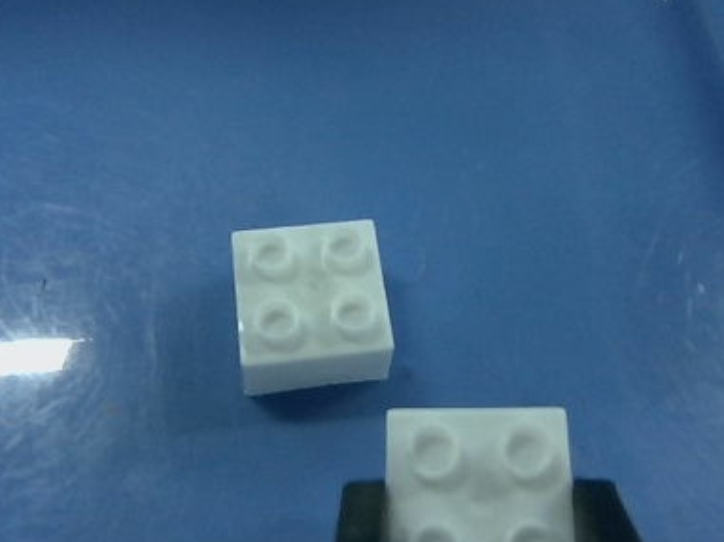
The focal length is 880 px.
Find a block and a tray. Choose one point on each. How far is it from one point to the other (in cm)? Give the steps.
Block: at (479, 482), depth ~ 14.9 cm
Tray: at (551, 40), depth ~ 26.0 cm
Gap in the image plane ~ 10.2 cm
Depth gap = 26.0 - 14.9 = 11.1 cm
Total distance = sqrt(gap in the image plane**2 + depth gap**2) = sqrt(10.2**2 + 11.1**2) = 15.1 cm
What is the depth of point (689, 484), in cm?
19.8
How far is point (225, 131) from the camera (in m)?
0.23
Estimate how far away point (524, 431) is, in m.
0.15
